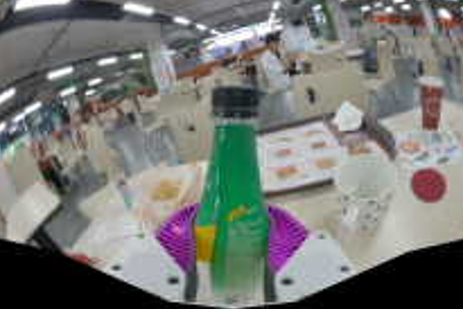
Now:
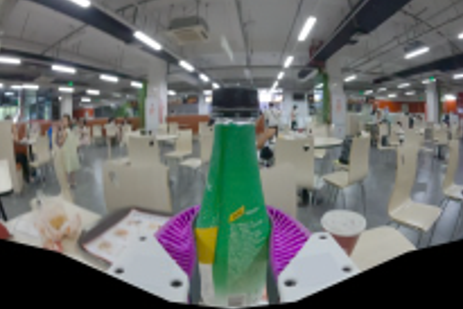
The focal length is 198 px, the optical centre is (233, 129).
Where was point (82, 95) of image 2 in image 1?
[85, 90]
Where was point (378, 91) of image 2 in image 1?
[374, 6]
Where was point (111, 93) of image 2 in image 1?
[113, 75]
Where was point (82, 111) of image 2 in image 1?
[90, 104]
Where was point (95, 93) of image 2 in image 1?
[98, 81]
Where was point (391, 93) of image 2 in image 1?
[388, 8]
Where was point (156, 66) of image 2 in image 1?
[151, 32]
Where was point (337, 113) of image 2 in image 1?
[342, 31]
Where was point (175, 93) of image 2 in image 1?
[175, 52]
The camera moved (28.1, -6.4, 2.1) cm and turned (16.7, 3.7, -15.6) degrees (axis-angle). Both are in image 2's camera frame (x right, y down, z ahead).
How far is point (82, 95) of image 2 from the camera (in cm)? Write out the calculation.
In image 1: (85, 90)
Lens distortion: too large to triangulate
Depth: about 635.7 cm
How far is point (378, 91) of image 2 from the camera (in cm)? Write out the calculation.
In image 1: (374, 6)
Lens distortion: too large to triangulate
Depth: about 595.1 cm
